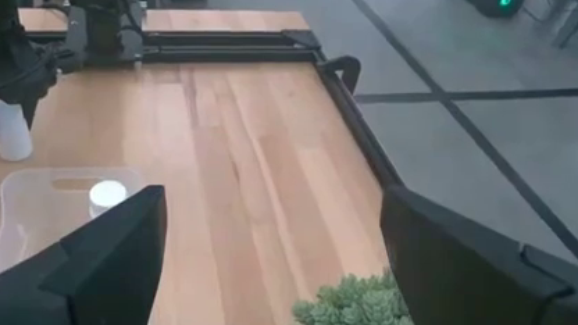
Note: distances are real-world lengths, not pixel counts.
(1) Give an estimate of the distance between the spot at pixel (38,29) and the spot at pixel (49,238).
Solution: Around 0.45 metres
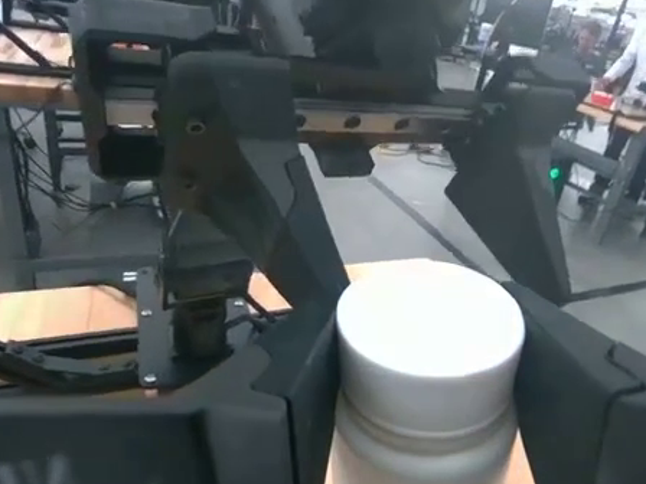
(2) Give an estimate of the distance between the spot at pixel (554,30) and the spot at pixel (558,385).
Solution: Around 4.35 metres
